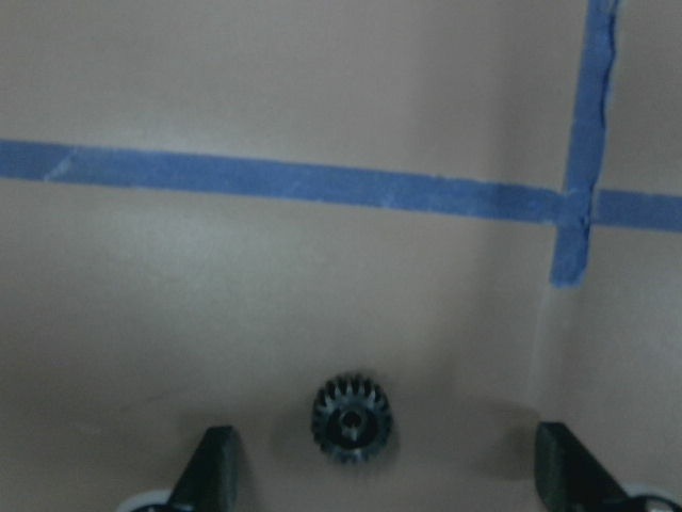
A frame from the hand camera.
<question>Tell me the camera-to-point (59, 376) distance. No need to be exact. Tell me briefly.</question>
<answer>The depth is 14 centimeters.</answer>
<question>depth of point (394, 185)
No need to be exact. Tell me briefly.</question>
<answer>Close to 13 centimeters.</answer>
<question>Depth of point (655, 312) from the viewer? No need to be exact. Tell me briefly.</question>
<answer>14 centimeters or so.</answer>
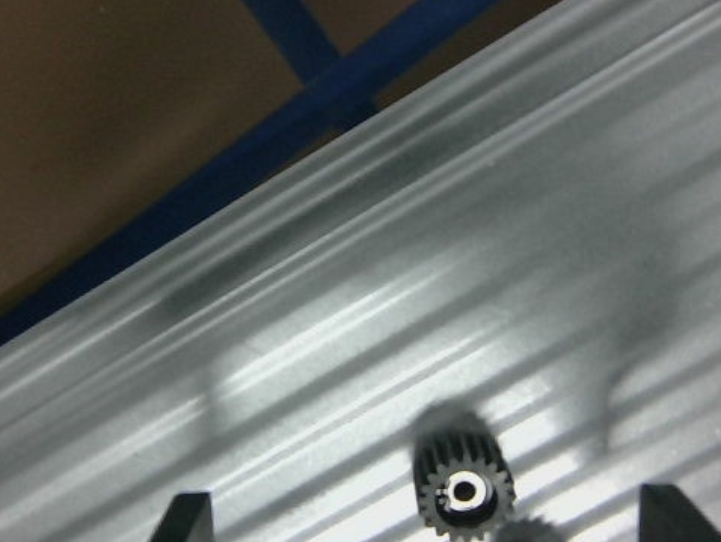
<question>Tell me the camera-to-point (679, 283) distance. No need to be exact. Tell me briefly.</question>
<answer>The depth is 15 centimeters.</answer>
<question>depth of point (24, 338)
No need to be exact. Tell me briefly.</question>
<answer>Close to 16 centimeters.</answer>
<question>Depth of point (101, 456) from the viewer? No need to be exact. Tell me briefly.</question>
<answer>17 centimeters or so.</answer>
